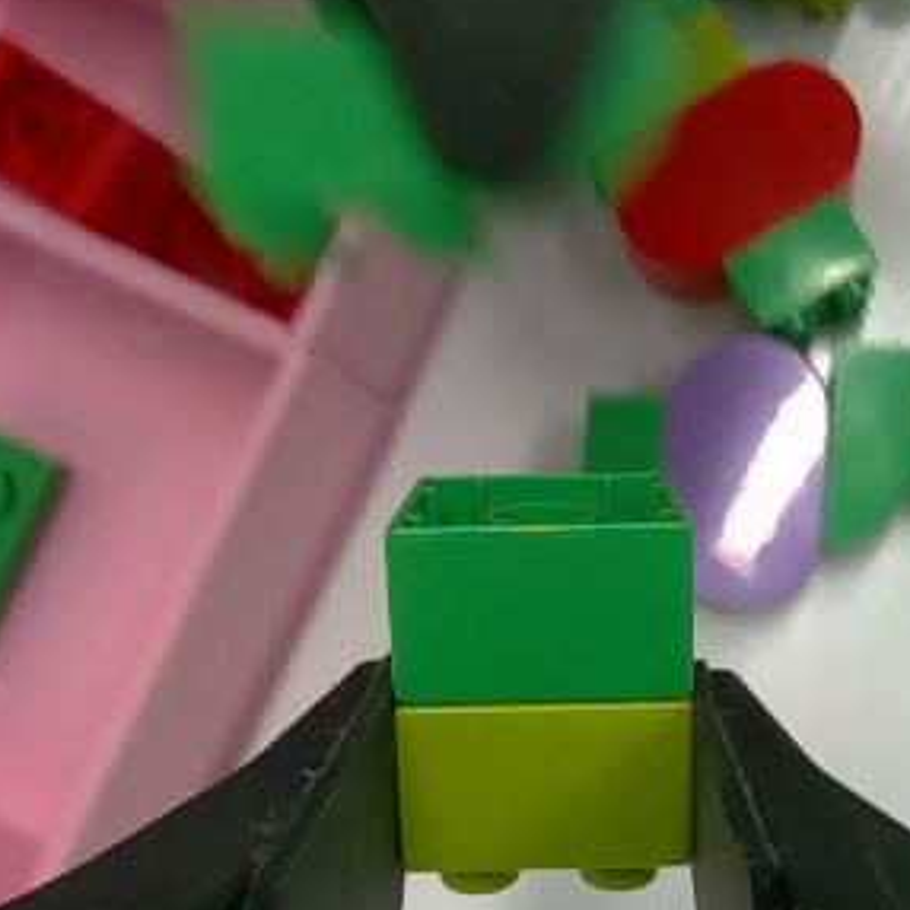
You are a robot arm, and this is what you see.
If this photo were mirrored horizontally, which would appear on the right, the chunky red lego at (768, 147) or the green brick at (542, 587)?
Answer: The green brick
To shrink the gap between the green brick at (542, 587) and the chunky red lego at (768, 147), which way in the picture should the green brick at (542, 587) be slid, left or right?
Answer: Right
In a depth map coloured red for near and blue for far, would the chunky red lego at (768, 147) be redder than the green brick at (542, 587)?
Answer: No
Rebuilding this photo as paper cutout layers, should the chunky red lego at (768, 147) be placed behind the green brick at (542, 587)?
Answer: Yes
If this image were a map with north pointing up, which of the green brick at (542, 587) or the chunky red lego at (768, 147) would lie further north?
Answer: The chunky red lego
